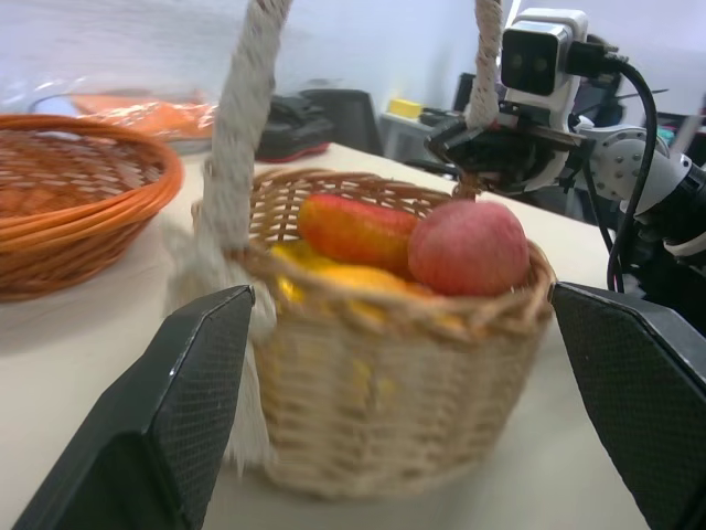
### What is the depth value of the spot at <447, 140>?
(A) 286 mm
(B) 109 mm
(C) 176 mm
(D) 464 mm
A

### Distance from camera: which is greater, the spot at <659, 255> or the basket seen at <386, 388>?
(A) the basket seen at <386, 388>
(B) the spot at <659, 255>
B

### Quick sanity check: the spot at <177, 396> more than 100 mm out from the camera?
(A) No
(B) Yes
A

### depth check: the spot at <239, 290> vs the spot at <57, 129>, which is farther
(A) the spot at <239, 290>
(B) the spot at <57, 129>
B

### Distance between the spot at <659, 255> and the basket seen at <386, 388> please
(A) 124 mm
(B) 204 mm
(C) 338 mm
C

### Is the spot at <562, 320> further back in the scene than the spot at <158, 210>?
(A) No
(B) Yes
A

